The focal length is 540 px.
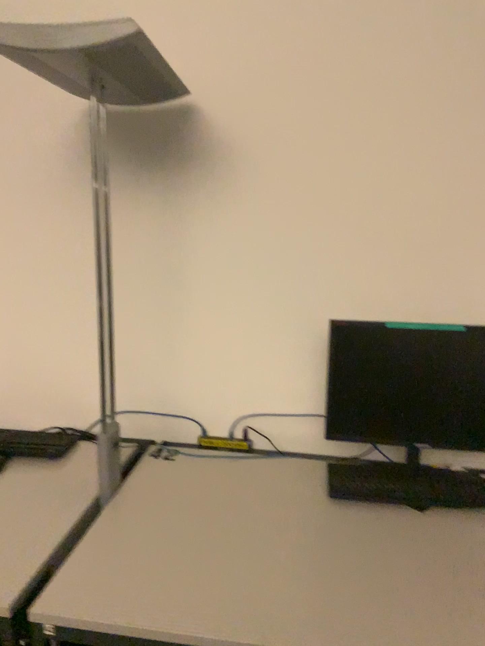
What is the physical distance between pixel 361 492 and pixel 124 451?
2.67 ft

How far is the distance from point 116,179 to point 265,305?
662mm

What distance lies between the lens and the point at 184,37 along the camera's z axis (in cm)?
168

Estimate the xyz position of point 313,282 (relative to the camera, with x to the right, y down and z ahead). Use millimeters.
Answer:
(239, -111, 1791)

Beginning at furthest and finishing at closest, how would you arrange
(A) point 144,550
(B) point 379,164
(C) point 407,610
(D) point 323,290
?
(D) point 323,290 → (B) point 379,164 → (A) point 144,550 → (C) point 407,610

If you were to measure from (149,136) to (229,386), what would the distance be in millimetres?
895

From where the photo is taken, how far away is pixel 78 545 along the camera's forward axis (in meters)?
1.30

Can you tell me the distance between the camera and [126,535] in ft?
4.41

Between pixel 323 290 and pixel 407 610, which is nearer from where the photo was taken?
pixel 407 610

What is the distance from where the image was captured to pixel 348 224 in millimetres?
1733

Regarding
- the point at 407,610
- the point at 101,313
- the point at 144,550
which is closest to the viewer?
the point at 407,610

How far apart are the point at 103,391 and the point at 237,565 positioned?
668mm

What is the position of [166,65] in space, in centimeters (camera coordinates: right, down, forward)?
(-23, -78, 167)

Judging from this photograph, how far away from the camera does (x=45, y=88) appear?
1.78m

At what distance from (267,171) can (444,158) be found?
55 cm

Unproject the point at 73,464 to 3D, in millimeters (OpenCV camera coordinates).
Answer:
(-530, 468, 1692)

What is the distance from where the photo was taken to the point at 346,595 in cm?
115

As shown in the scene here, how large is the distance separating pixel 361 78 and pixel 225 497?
1.31 meters

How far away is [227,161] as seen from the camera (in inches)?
68.9

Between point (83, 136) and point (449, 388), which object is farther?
point (83, 136)

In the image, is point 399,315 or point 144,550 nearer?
point 144,550

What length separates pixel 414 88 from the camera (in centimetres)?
162

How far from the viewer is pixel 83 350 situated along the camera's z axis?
1.98m
